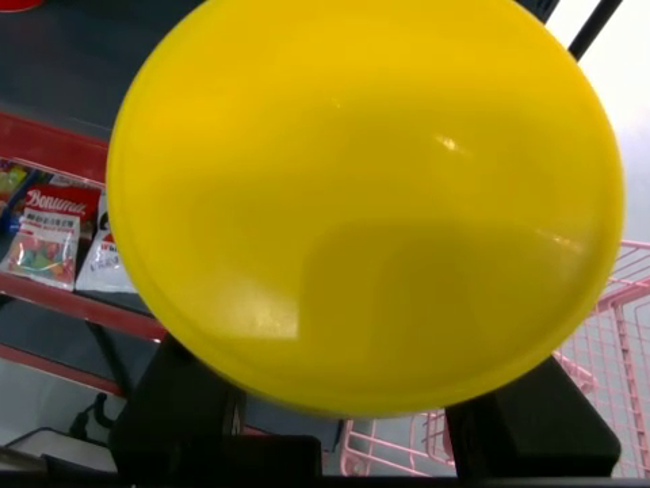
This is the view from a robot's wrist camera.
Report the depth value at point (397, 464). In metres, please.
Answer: 1.031 m
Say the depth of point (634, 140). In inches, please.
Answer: 78.8 in
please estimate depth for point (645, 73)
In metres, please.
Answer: 2.179 m
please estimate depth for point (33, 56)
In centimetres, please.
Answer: 37.5 cm
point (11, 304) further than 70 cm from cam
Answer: Yes
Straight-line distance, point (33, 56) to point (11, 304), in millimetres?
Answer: 911 mm
